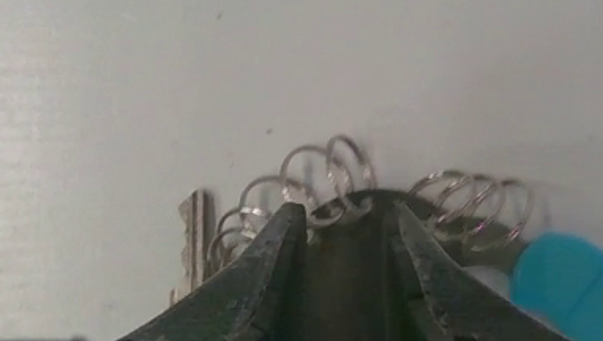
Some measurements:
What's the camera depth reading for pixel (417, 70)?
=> Seen from the camera, pixel (417, 70) lies at a depth of 19.9 centimeters.
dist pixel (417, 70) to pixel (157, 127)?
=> In the real scene, pixel (417, 70) and pixel (157, 127) are separated by 7.7 centimeters, point to point.
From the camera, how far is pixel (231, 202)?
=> Pixel (231, 202) has a depth from the camera of 19.4 centimeters.
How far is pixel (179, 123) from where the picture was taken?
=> From the viewpoint of this photo, pixel (179, 123) is 19.7 centimeters away.
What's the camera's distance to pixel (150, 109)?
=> From the lens, pixel (150, 109) is about 19.7 centimeters away.
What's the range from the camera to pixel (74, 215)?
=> The distance between the lens and pixel (74, 215) is 19.3 centimeters.
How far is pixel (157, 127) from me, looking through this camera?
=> The range from the camera to pixel (157, 127) is 19.7 centimeters.
